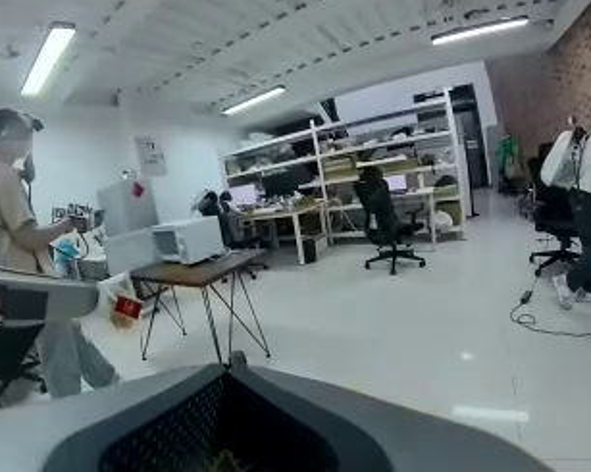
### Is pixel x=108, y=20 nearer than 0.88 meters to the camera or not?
No.

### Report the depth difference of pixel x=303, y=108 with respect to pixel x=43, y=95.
~2.86 meters.

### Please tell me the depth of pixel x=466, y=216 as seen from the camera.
~5.10 meters.

